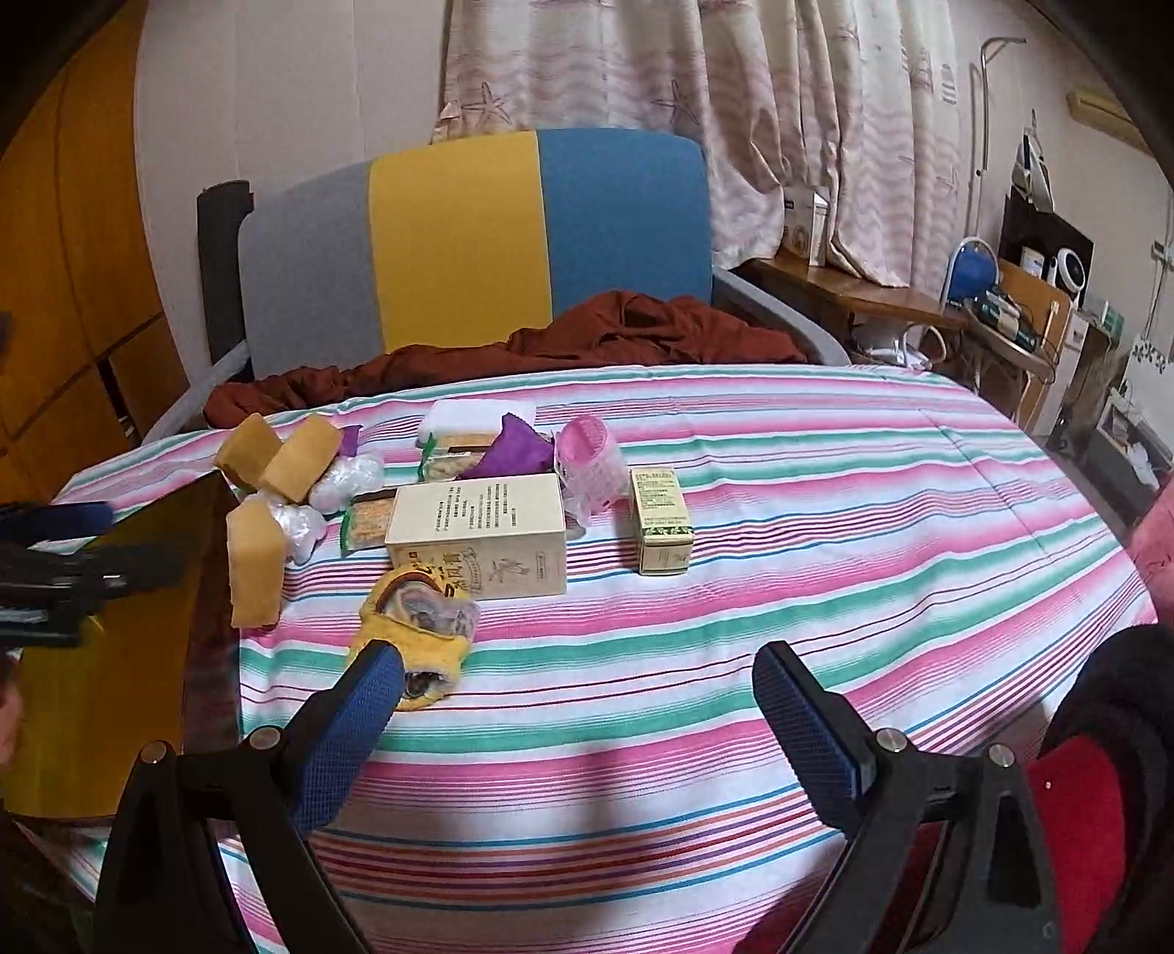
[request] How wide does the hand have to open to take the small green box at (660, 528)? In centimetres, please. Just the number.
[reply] 3
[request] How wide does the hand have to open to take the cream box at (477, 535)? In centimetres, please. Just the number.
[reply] 10
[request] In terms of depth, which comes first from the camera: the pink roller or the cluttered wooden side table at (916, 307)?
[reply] pink roller
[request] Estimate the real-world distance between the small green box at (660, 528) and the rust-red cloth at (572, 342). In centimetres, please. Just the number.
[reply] 41
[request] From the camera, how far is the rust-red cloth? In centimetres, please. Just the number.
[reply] 58
